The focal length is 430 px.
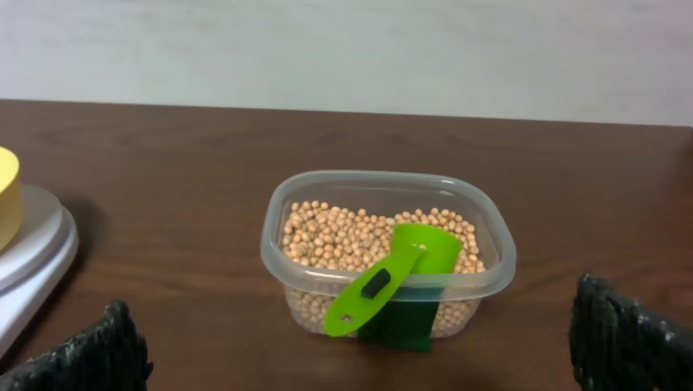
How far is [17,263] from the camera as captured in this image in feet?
0.936

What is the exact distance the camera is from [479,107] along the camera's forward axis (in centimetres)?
61.3

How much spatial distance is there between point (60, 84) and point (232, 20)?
0.854 feet

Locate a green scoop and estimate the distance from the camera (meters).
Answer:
[384, 282], 0.228 meters

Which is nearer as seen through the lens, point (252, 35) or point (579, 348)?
point (579, 348)

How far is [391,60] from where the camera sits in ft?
1.880

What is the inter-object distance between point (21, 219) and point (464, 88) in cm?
52.0

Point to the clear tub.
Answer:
(279,243)

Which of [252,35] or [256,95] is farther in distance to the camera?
[256,95]

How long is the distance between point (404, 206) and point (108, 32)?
1.510 ft

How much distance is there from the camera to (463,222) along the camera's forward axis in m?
0.329

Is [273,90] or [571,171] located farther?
[273,90]

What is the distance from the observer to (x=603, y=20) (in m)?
0.551

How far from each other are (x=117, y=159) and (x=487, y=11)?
0.479 m

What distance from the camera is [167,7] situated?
1.732 feet

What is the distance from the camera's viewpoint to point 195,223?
1.283 feet

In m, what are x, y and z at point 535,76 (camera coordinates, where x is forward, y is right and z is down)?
(0.590, 0.259, -0.163)

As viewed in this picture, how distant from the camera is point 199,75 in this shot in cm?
57.8

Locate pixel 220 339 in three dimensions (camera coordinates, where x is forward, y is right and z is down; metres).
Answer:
(0.291, -0.084, 0.096)
